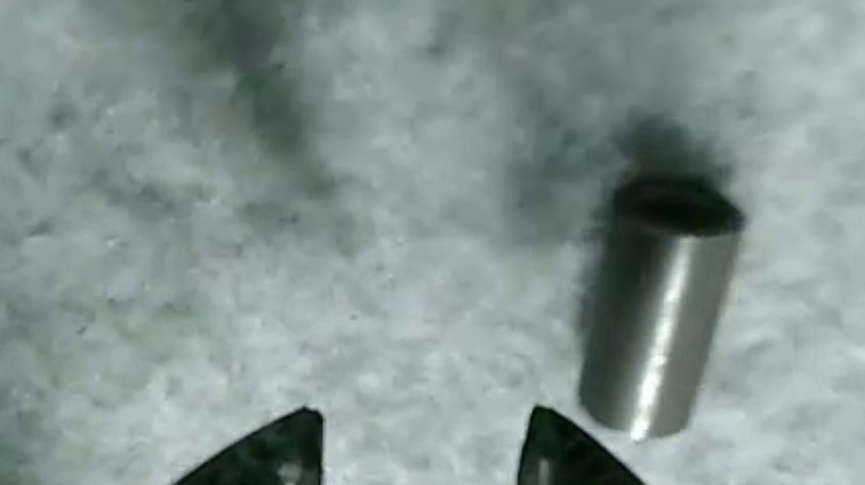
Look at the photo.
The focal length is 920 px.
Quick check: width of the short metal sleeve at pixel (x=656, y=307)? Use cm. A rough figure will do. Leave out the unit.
2
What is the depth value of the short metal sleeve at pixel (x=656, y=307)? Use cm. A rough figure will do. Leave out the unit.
13
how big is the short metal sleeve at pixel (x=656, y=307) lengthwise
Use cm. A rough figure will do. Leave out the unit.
4
